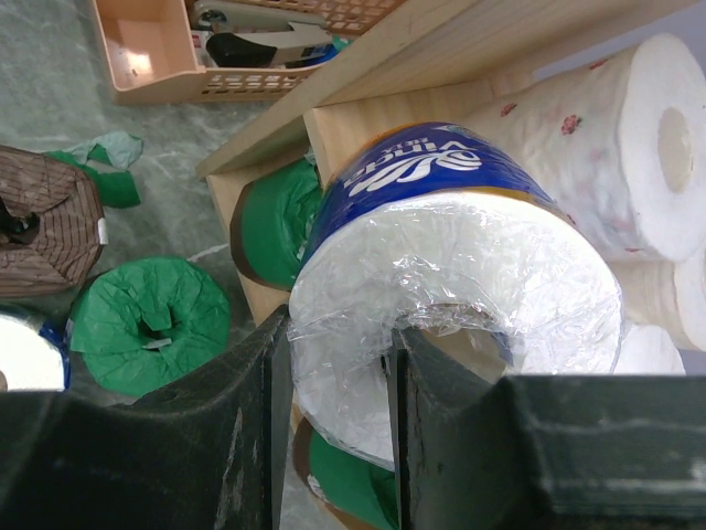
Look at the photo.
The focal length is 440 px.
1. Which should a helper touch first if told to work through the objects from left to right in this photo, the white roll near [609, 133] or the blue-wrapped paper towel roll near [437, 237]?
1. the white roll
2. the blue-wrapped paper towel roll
2
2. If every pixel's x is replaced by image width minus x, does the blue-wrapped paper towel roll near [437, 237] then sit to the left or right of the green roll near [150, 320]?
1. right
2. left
2
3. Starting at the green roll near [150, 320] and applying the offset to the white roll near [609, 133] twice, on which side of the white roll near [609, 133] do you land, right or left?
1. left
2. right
2
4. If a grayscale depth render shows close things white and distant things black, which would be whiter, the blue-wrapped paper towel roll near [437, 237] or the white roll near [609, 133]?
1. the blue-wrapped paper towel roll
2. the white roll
1
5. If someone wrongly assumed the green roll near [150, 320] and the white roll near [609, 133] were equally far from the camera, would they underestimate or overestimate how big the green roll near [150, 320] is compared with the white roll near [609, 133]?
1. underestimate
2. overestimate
1
